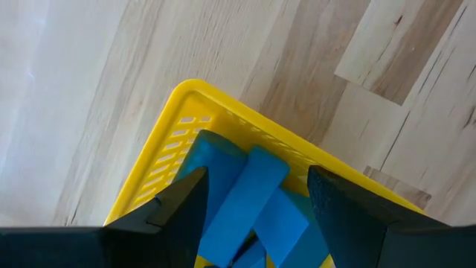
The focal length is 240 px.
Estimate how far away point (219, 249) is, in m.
0.137
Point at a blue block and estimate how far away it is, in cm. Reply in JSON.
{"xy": [265, 171], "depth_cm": 12.6}
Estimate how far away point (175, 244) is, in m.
0.065
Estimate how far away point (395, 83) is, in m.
0.139
